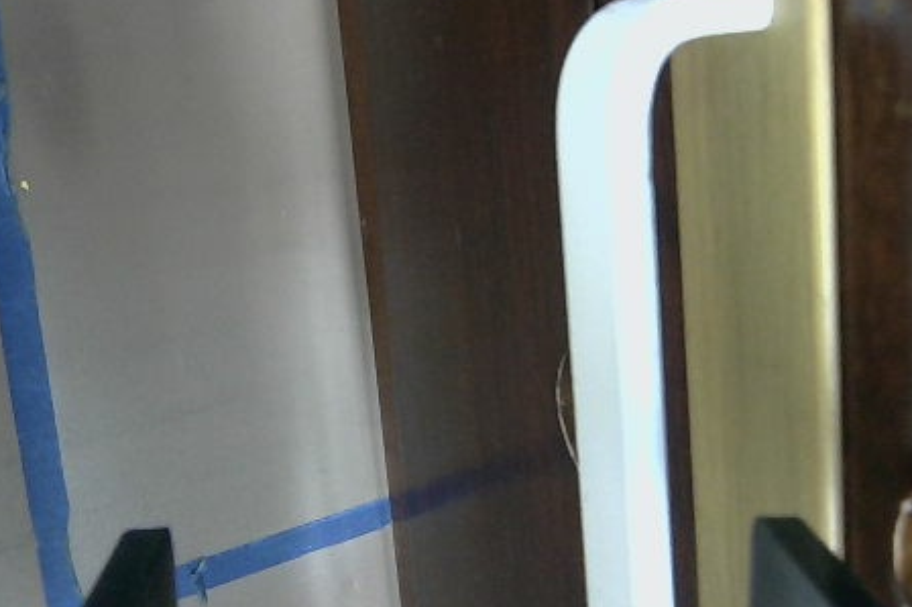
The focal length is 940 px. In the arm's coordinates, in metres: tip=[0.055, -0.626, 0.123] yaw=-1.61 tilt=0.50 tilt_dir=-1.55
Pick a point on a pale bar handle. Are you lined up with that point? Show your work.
Pale bar handle: pixel (619, 363)
Where the gripper would land: (216, 376)
Offset right in the picture ≈ 0.010 m
Offset up in the picture ≈ 0.035 m
Picture right, in the arm's axes = (cos(yaw), sin(yaw)) = (cos(-1.61), sin(-1.61)) = (-0.039, -0.999)
Picture up, in the arm's axes = (-sin(yaw), cos(yaw)) = (0.999, -0.039)
Move = offset right × picture right + offset up × picture up = 0.010 × (-0.039, -0.999) + 0.035 × (0.999, -0.039) = (0.035, -0.011) m
Goal = tip + move = (0.055, -0.626) + (0.035, -0.011) = (0.090, -0.637) m
Distance to move = √(0.035² + (-0.011)²) = 0.037 m
Lined up (within 0.02 m)? 0.037 ≥ 0.02, so no
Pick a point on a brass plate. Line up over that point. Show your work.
Brass plate: pixel (752, 223)
Where the gripper would land: (216, 376)
Offset right in the picture ≈ 0.037 m
Offset up in the picture ≈ 0.054 m
Picture right, in the arm's axes = (cos(yaw), sin(yaw)) = (cos(-1.61), sin(-1.61)) = (-0.039, -0.999)
Picture up, in the arm's axes = (-sin(yaw), cos(yaw)) = (0.999, -0.039)
Move = offset right × picture right + offset up × picture up = 0.037 × (-0.039, -0.999) + 0.054 × (0.999, -0.039) = (0.053, -0.039) m
Goal = tip + move = (0.055, -0.626) + (0.053, -0.039) = (0.108, -0.665) m
Distance to move = √(0.053² + (-0.039)²) = 0.066 m
Lined up before the move (within 0.02 m)? 0.066 ≥ 0.02, so no
